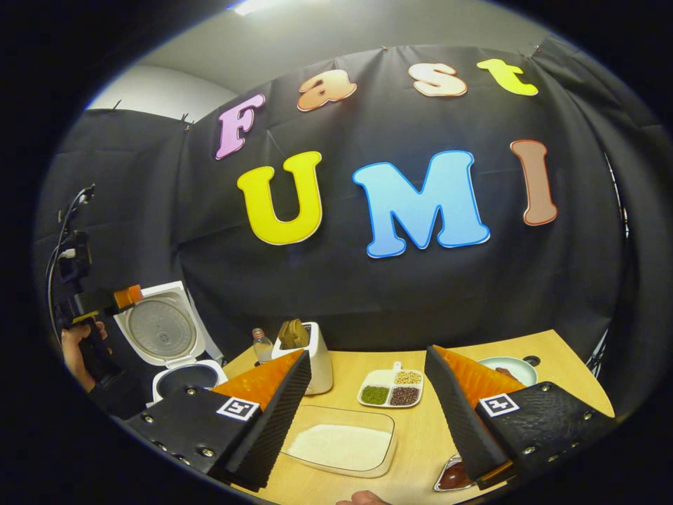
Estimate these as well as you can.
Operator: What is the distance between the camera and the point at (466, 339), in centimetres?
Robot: ~57.9 cm
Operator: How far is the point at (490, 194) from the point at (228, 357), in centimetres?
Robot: ~117.6 cm
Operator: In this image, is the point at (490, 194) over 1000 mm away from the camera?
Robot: No
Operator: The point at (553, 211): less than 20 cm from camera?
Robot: No
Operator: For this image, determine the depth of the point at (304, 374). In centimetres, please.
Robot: ~12.3 cm
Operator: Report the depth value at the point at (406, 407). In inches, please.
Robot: ~14.8 in
